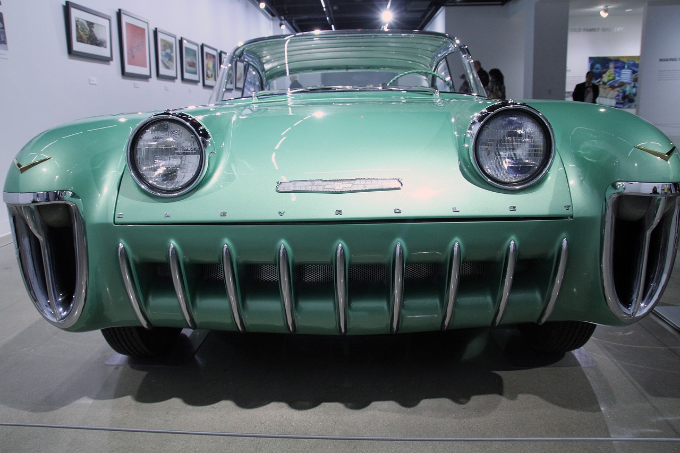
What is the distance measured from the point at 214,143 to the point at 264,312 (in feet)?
1.56

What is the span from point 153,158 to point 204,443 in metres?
0.76

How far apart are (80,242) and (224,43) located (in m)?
8.12

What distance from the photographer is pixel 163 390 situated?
1521 millimetres

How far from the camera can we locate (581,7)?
8.62m

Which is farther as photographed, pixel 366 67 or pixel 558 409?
pixel 366 67

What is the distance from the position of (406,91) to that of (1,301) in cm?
217

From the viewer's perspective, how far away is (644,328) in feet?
6.38

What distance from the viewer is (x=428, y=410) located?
1.39 metres

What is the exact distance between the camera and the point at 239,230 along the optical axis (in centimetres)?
119

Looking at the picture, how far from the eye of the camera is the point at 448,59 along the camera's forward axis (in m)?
2.56

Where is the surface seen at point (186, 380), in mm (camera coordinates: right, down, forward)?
(-500, 501, 1573)

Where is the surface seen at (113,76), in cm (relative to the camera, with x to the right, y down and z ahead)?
(-237, -157, 508)

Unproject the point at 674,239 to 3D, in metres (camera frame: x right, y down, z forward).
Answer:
(0.87, 0.03, 1.25)

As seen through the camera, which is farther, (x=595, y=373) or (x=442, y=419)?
(x=595, y=373)

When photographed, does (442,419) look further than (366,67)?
No

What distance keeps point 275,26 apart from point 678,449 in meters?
12.5

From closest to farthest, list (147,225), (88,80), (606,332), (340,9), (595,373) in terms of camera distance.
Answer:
(147,225) < (595,373) < (606,332) < (88,80) < (340,9)

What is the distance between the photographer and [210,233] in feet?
3.95

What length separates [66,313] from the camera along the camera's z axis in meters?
1.32

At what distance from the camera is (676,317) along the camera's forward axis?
200 centimetres

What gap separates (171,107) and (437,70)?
17.3 feet

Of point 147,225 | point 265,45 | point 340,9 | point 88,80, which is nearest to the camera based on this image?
point 147,225
